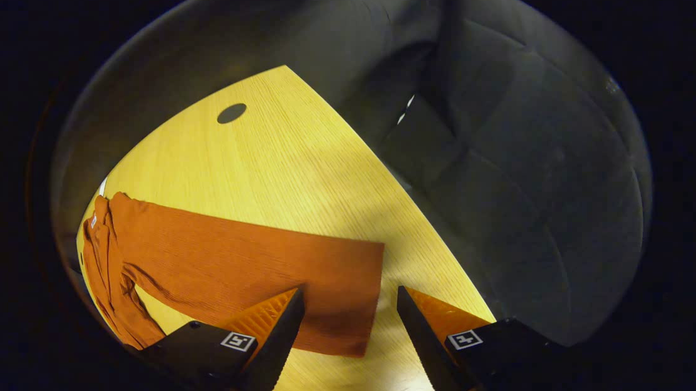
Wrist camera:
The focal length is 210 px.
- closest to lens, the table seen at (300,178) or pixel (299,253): Pixel (299,253).
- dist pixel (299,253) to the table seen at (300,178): 0.085 metres.
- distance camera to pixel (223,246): 0.165 metres.
